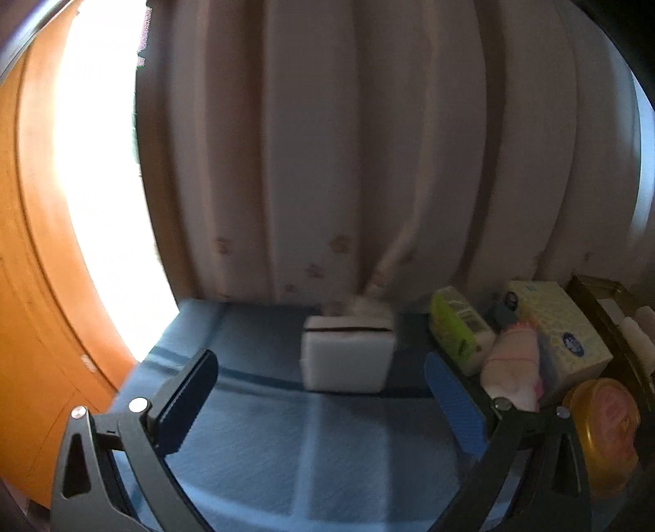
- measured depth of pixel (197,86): 123 millimeters
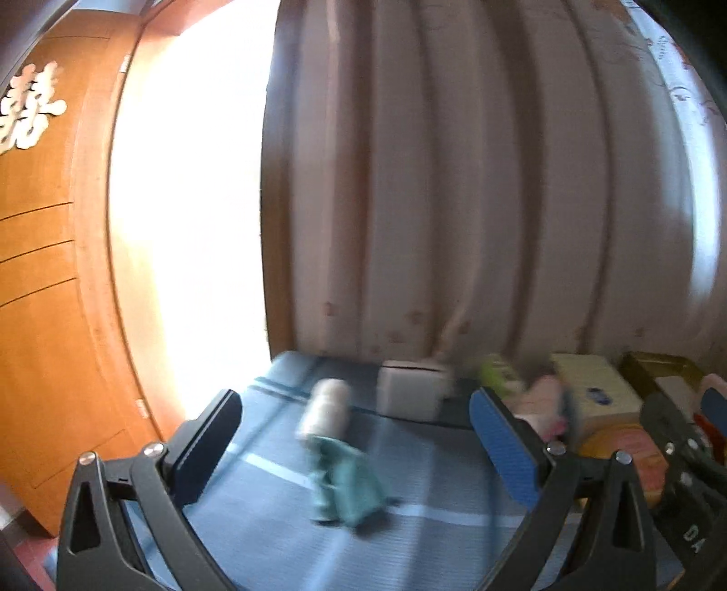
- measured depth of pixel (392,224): 278 millimeters
